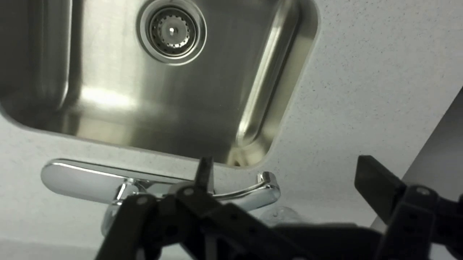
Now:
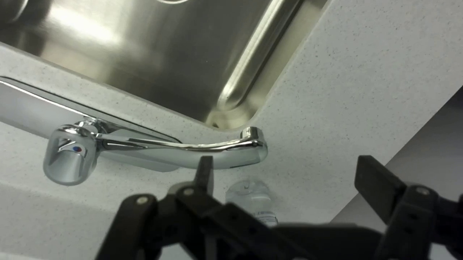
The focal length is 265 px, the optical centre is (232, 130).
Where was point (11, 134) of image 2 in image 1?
[69, 203]
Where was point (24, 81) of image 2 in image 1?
[74, 159]
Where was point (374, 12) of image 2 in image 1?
[357, 44]
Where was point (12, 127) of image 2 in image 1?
[69, 197]
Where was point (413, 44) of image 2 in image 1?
[402, 62]
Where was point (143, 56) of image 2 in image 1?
[161, 111]
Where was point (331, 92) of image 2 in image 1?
[335, 117]
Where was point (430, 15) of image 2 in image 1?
[410, 35]
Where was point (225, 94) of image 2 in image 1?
[241, 130]
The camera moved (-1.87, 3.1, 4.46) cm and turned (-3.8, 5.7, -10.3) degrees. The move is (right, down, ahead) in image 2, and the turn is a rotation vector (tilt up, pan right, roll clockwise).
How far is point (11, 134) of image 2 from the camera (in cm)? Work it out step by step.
Same point in image 1: (69, 203)
Lens distortion: small
With the camera's turn undone = (69, 203) rotated by (3.8, -5.7, 10.3) degrees = (23, 155)
Shift in y = 155 - 134 = 21 px
Pixels from centre = 155 - 130 = 25 px
Depth = (focal length * move down - pixels from centre * move ahead) / shift = (265 * 3.1 - 25 * 4.46) / 21 = (821.5 - 111.5) / 21 = 710 / 21 = 33.8 cm
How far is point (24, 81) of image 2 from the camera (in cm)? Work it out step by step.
Same point in image 1: (74, 159)
Lens distortion: small
With the camera's turn undone = (74, 159) rotated by (3.8, -5.7, 10.3) degrees = (35, 110)
Shift in y = 110 - 81 = 29 px
Pixels from centre = 110 - 130 = -20 px
Depth = (focal length * move down - pixels from centre * move ahead) / shift = (265 * 3.1 - (-20) * 4.46) / 29 = (821.5 - (-89.2)) / 29 = 910.7 / 29 = 31.4 cm
